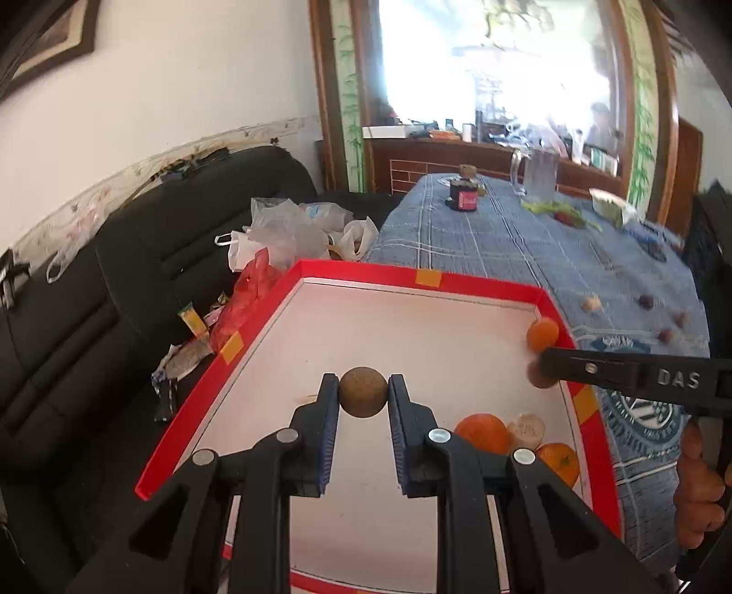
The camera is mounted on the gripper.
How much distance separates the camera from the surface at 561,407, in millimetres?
164

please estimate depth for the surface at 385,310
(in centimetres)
25.8

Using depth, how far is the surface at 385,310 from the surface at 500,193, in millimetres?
542

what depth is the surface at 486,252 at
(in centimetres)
36.4

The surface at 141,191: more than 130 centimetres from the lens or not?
No.

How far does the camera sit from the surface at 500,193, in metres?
0.592

